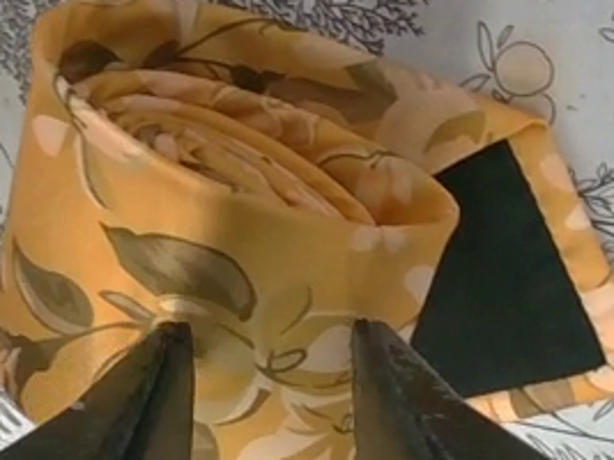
Need depth of point <601, 334> from the camera.
(a) 77.1 cm (b) 158.8 cm (c) 18.1 cm (d) 37.4 cm
c
I'm trying to tell which is farther from the camera, point <412, 359> or point <357, 173>.
(a) point <412, 359> (b) point <357, 173>
b
Which of these two is further from the camera: point <467, 445>, point <175, 139>?
(a) point <467, 445> (b) point <175, 139>
b
Which is nearer to the camera, would you say: point <341, 102> or point <210, 120>?
(a) point <341, 102> (b) point <210, 120>
b
Please estimate how far point <175, 139> lies from point <341, 102>.
(a) 2.1 cm (b) 4.1 cm (c) 8.0 cm
b
Straight-line distance, point <412, 359> to point <601, 334>?
(a) 6.7 cm (b) 4.5 cm (c) 3.0 cm
a
